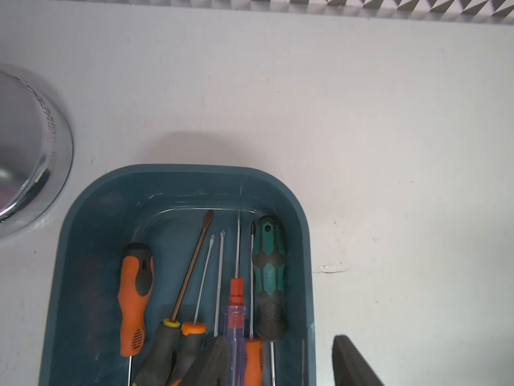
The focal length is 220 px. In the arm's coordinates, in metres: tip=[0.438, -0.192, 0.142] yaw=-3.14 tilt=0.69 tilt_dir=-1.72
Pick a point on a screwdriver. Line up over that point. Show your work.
Screwdriver: at (151, 379)
Going straight down, the gripper lands at: (251, 299)
Error right in the picture ≈ -0.079 m
Error up in the picture ≈ -0.052 m
Picture right, in the arm's axes = (cos(yaw), sin(yaw)) = (cos(-3.14), sin(-3.14)) = (-1.000, -0.002)
Picture up, in the arm's axes = (-sin(yaw), cos(yaw)) = (0.002, -1.000)
Move = error right * picture right + error up * picture up = -0.079 * (-1.000, -0.002) + (-0.052) * (0.002, -1.000) = (0.079, 0.052) m
New position = tip + move = (0.438, -0.192) + (0.079, 0.052) = (0.517, -0.140) m
Length of the move = sqrt(0.079^2 + 0.052^2) = 0.095 m
Lined up to begin with (within 0.02 m)? 0.095 >= 0.02, so no
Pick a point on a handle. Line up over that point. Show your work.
Handle: at (137, 267)
Going straight down, the gripper lands at: (251, 299)
Error right in the picture ≈ -0.096 m
Error up in the picture ≈ 0.026 m
Picture right, in the arm's axes = (cos(yaw), sin(yaw)) = (cos(-3.14), sin(-3.14)) = (-1.000, -0.002)
Picture up, in the arm's axes = (-sin(yaw), cos(yaw)) = (0.002, -1.000)
Move = error right * picture right + error up * picture up = -0.096 * (-1.000, -0.002) + 0.026 * (0.002, -1.000) = (0.096, -0.026) m
New position = tip + move = (0.438, -0.192) + (0.096, -0.026) = (0.534, -0.218) m
Length of the move = sqrt(0.096^2 + (-0.026)^2) = 0.099 m
Lined up to begin with (within 0.02 m)? 0.099 >= 0.02, so no
